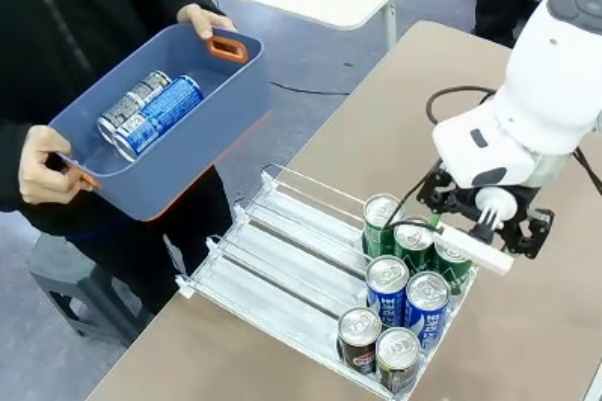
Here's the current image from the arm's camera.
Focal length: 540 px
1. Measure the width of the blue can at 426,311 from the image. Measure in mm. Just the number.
51
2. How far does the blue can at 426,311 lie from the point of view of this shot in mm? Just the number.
612
